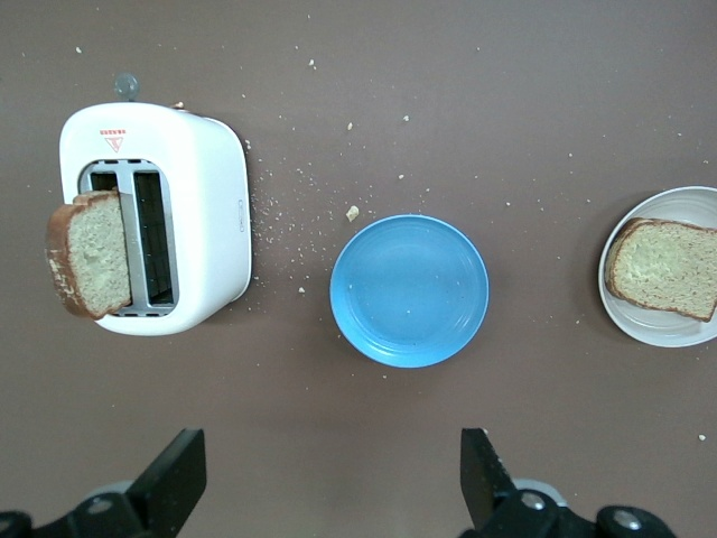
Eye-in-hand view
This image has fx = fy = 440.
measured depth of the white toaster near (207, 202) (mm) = 423
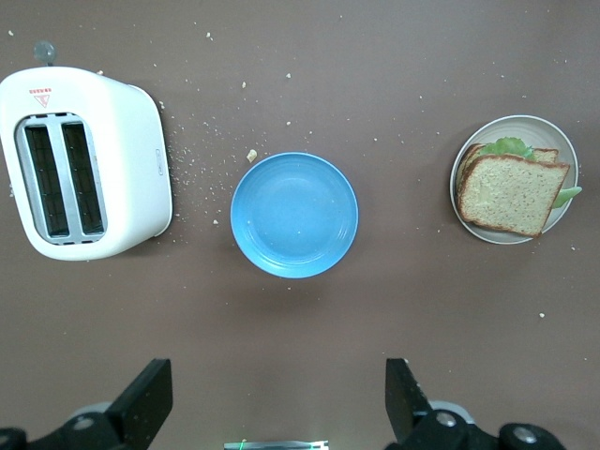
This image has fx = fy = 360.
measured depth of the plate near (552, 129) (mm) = 553
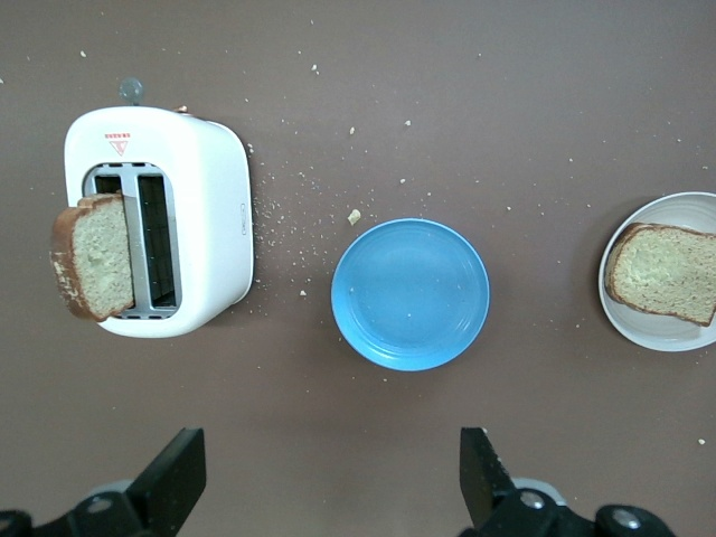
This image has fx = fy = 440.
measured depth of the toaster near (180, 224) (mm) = 402
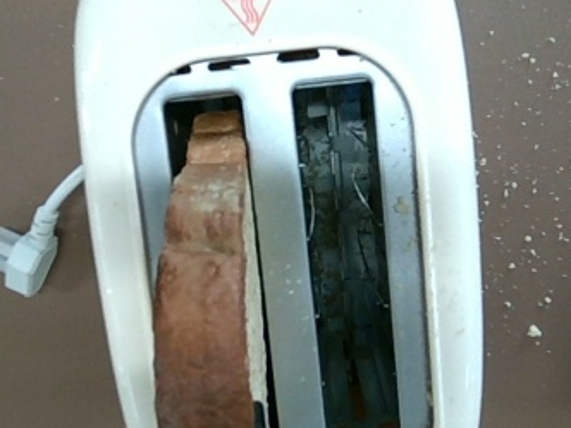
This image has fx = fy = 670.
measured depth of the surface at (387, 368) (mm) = 230
